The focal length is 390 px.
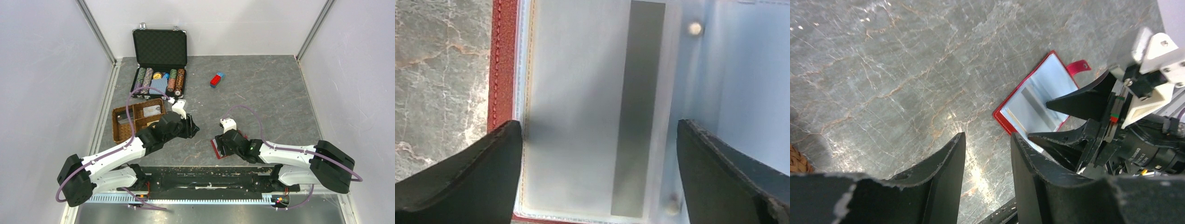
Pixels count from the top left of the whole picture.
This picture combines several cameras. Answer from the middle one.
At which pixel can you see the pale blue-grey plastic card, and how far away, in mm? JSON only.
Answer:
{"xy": [583, 100], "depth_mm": 153}

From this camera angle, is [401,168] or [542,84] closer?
[542,84]

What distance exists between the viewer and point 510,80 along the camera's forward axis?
16.0 cm

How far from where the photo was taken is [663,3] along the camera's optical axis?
14.2 cm

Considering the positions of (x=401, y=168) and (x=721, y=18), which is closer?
(x=721, y=18)

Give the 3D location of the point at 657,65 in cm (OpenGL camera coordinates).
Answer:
(2.5, 1.8, -14.7)

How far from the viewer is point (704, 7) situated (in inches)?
5.59

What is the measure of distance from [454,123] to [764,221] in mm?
138

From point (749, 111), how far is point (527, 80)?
0.087 metres

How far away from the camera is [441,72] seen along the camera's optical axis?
0.551 ft

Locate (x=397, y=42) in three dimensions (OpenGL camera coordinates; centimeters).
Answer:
(-8.5, 3.1, -16.8)

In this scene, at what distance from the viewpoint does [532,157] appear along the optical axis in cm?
16.1

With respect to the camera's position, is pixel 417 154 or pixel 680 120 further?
pixel 417 154

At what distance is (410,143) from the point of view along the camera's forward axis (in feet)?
0.581

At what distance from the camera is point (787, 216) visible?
6.2cm

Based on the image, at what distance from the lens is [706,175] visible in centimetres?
10.9

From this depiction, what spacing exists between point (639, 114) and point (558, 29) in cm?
4.6
